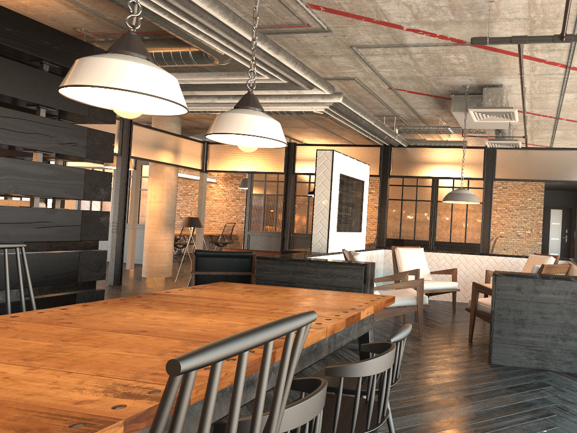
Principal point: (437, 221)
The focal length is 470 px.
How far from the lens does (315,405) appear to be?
1264mm

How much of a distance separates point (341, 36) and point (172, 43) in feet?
5.61

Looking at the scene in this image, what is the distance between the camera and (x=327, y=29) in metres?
4.62

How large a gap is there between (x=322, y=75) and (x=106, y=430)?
5745 mm

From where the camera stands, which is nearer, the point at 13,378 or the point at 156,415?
the point at 156,415

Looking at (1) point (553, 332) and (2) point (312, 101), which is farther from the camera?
(2) point (312, 101)

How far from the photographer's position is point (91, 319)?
1744 millimetres

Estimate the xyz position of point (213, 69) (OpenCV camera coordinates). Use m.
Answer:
(-2.90, -1.96, 6.06)

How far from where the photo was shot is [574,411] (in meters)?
3.20

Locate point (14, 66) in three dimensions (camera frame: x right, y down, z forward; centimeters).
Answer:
(-338, -124, 374)

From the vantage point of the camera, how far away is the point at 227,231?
1485cm

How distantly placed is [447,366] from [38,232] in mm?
3678

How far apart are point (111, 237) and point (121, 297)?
6.65 meters

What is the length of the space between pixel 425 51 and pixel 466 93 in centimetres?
157

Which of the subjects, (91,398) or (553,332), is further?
(553,332)

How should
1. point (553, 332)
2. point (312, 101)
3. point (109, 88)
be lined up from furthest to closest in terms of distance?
point (312, 101) → point (553, 332) → point (109, 88)

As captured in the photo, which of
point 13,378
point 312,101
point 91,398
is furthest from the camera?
point 312,101

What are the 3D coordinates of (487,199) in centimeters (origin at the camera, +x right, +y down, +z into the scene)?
(90, -40, 848)

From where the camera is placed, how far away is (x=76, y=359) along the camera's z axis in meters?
1.27

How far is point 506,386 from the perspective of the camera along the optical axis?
3640 mm

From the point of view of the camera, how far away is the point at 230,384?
125 centimetres

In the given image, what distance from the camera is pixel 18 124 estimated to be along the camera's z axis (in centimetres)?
379

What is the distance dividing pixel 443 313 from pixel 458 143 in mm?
3894
